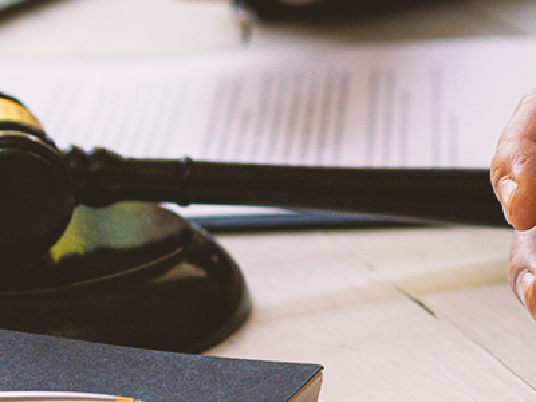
the gavel handle distance from lens - 17 inches
range to the round sound block - 16 inches
